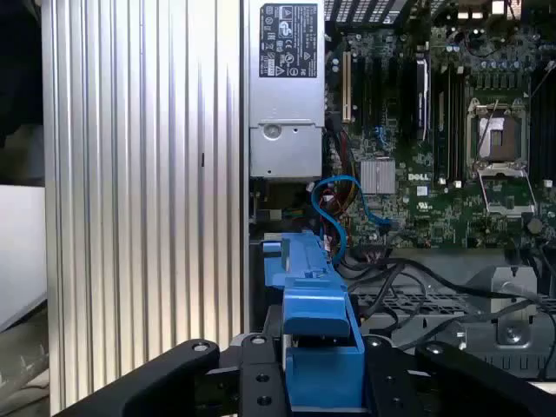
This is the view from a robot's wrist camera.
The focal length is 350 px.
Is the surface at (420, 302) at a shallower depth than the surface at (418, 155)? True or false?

True

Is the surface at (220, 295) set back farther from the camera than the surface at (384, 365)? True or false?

True

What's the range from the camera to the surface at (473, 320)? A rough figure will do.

That's 34 cm.

